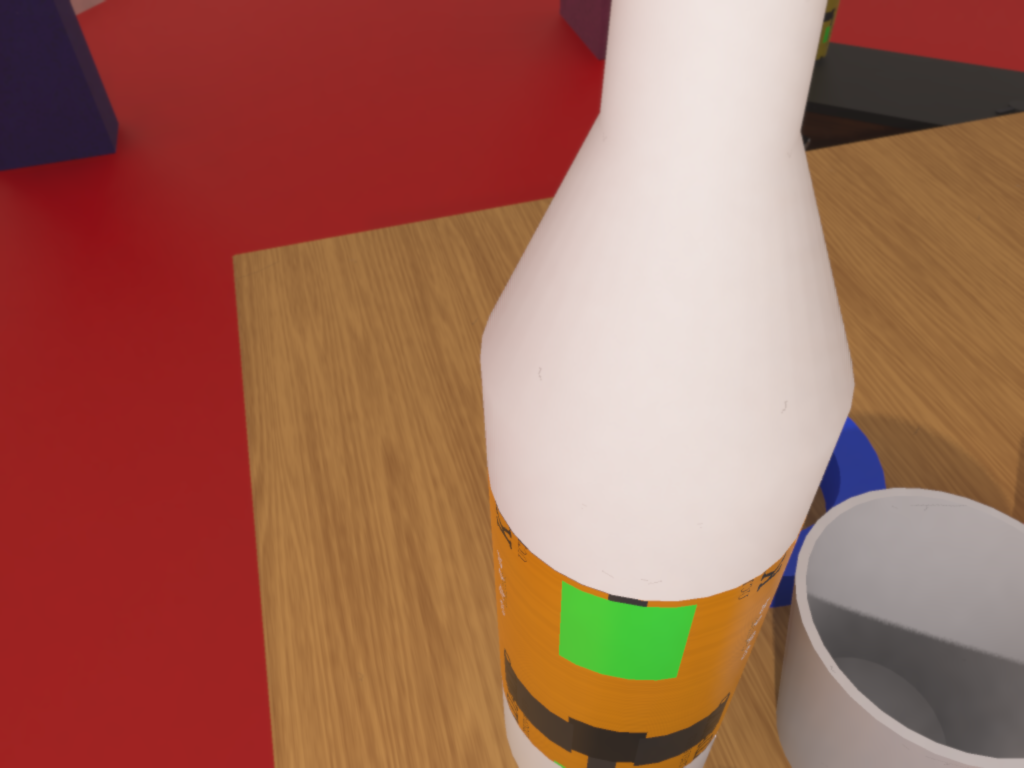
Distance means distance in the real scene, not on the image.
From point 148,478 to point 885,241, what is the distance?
114.3 cm

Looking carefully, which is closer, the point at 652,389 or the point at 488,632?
the point at 652,389

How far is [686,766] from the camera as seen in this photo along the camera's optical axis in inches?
9.92

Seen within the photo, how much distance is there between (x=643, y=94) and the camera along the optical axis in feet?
0.387

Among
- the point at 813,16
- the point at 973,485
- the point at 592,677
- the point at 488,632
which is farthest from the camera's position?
the point at 973,485

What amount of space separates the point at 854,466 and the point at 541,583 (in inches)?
8.62

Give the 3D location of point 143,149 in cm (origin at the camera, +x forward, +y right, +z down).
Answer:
(199.3, -90.2, -57.4)

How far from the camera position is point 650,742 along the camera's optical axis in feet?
0.736

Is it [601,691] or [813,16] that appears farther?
[601,691]

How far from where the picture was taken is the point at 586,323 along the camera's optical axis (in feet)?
0.452

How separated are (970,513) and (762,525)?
141mm

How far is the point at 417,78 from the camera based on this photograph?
2230 mm

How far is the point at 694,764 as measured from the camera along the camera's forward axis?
25.8 centimetres

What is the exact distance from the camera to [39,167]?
194.4 cm

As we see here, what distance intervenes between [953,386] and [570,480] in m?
0.341

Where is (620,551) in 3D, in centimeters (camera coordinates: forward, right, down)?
(15.8, 2.1, 3.3)

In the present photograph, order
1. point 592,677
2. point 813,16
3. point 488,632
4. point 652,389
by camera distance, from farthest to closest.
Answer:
point 488,632, point 592,677, point 652,389, point 813,16

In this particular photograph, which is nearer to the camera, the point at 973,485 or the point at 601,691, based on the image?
the point at 601,691

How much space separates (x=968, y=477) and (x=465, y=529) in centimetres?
23.2

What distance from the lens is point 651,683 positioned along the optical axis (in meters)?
0.197

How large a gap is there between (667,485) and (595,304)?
0.113 feet

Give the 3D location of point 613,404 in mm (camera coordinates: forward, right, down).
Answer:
(139, 17, 4)

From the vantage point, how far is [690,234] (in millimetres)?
125
